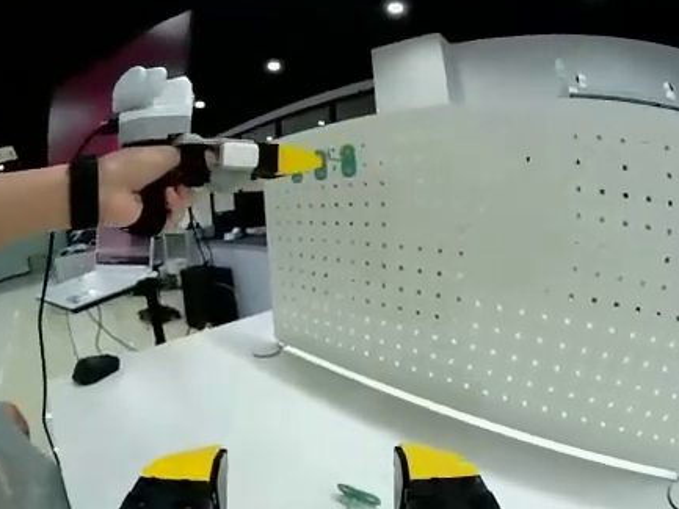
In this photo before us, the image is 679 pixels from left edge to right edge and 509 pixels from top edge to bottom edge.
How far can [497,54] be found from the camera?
225.1 centimetres

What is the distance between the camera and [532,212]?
0.943 ft

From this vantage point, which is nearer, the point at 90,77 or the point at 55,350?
the point at 90,77

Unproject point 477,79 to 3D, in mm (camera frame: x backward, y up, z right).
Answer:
(-2426, 1556, 1218)

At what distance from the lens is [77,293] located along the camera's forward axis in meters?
0.614

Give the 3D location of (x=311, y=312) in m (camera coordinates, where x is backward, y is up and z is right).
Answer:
(-0.521, -0.092, -0.045)

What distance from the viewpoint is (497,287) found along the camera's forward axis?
0.321 m

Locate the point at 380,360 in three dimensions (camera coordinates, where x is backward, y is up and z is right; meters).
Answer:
(-0.440, -0.146, 0.058)

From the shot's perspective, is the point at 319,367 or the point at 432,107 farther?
the point at 319,367

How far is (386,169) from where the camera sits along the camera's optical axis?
1.295 ft

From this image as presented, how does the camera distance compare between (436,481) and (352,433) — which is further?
(352,433)

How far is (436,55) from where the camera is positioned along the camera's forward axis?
236.5 centimetres

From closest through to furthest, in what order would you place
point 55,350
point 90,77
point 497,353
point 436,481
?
1. point 436,481
2. point 497,353
3. point 90,77
4. point 55,350

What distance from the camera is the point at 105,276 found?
0.775m

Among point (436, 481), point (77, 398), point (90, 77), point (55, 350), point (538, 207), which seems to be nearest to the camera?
point (436, 481)

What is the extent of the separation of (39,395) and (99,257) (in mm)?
1668

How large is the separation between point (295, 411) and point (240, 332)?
0.317 m

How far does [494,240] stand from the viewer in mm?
318

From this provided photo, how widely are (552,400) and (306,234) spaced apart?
406 mm

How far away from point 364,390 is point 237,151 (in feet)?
1.164

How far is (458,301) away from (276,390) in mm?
280

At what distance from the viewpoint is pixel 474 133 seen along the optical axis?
0.315 meters

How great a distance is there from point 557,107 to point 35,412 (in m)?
2.547
